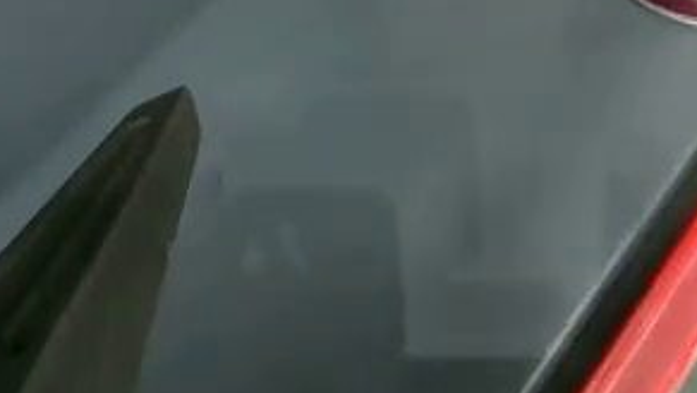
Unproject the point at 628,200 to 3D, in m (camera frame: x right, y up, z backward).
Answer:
(0.068, -0.001, -0.184)

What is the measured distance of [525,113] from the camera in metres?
0.198

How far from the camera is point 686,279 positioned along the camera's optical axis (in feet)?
0.579

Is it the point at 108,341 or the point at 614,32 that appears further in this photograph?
the point at 614,32

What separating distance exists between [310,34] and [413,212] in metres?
0.060

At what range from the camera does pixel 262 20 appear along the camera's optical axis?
0.728 ft

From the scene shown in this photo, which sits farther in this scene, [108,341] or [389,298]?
[389,298]

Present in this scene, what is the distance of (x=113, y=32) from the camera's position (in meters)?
0.227

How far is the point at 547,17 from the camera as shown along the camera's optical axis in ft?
0.681

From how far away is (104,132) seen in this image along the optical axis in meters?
0.216

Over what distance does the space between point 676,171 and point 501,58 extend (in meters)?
0.054

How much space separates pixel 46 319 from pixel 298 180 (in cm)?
11.8

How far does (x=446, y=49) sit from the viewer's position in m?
0.209

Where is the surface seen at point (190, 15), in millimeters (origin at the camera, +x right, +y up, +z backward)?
(-43, 51, -225)

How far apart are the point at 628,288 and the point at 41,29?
0.570 ft

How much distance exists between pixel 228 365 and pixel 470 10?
111mm

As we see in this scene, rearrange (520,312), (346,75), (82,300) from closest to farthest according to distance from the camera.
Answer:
(82,300) < (520,312) < (346,75)

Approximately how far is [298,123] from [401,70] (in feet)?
0.100

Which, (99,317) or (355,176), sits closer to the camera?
(99,317)

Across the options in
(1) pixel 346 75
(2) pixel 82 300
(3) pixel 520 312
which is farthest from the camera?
(1) pixel 346 75

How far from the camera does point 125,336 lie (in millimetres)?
101

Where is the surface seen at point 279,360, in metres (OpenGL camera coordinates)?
(-0.015, -0.037, -0.184)

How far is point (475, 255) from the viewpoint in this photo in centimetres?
18.5
